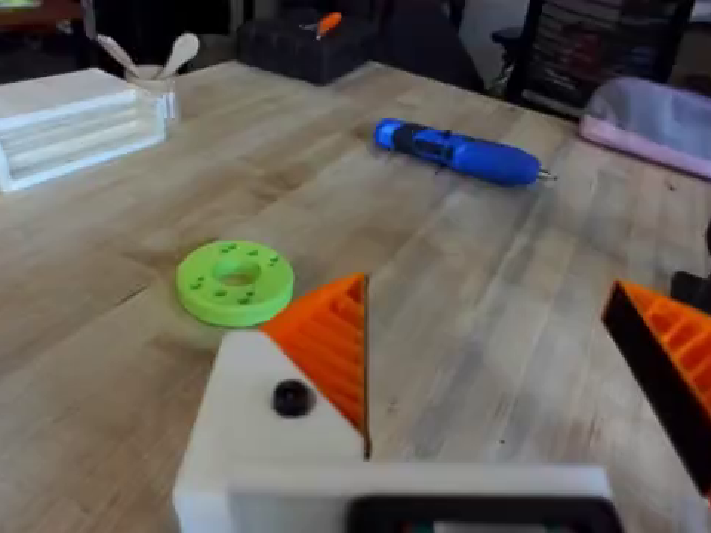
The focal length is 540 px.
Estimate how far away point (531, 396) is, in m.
0.398
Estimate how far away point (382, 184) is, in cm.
63.4
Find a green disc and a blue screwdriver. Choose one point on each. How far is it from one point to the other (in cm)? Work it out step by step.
Green disc: at (234, 282), depth ≈ 43.8 cm
Blue screwdriver: at (461, 151), depth ≈ 66.0 cm
Difference in the image plane ≈ 27.4 cm
Depth difference = 66.0 - 43.8 = 22.2 cm
Distance = √(difference in the image plane² + depth difference²) = √(27.4² + 22.2²) = 35.3 cm
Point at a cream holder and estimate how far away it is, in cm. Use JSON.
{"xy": [57, 125], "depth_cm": 54.7}
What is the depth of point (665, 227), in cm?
66.0
